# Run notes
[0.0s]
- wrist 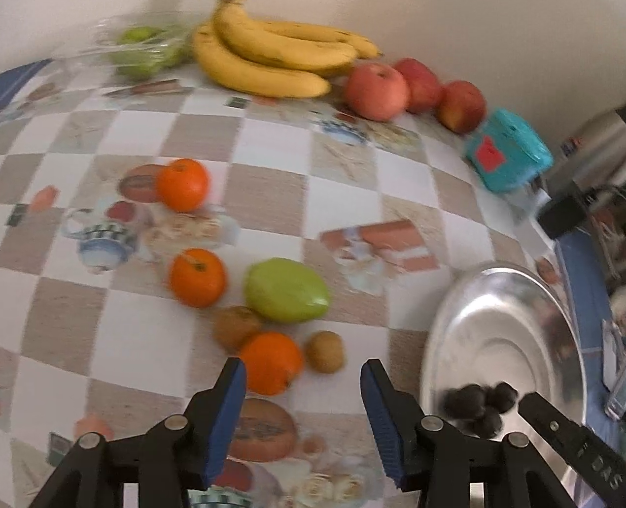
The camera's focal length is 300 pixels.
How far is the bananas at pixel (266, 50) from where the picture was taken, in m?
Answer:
0.263m
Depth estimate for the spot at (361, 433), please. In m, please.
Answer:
0.170m
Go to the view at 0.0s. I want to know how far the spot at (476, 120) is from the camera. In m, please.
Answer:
0.349m
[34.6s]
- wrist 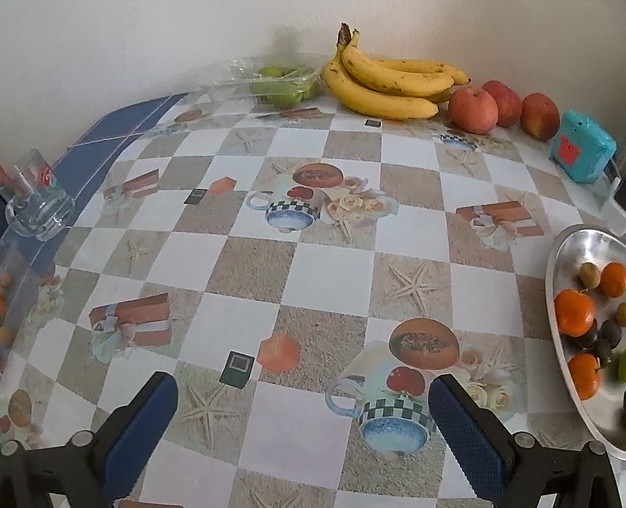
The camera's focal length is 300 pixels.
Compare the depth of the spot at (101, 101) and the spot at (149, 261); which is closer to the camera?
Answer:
the spot at (149, 261)
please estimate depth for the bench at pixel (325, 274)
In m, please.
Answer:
0.244m
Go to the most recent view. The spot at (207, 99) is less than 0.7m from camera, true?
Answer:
yes
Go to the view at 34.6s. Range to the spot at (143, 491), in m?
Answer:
0.140m
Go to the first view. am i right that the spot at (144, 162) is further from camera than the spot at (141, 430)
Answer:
yes
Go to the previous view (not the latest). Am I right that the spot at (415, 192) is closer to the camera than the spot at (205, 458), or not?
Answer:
no
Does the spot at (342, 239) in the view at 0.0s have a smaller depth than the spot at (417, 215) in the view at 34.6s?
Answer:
yes
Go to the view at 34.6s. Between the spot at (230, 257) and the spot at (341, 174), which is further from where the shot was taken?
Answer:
the spot at (341, 174)
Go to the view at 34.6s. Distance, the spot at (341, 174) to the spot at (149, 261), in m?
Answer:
0.217m
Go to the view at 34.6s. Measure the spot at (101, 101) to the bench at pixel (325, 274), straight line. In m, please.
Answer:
0.762m
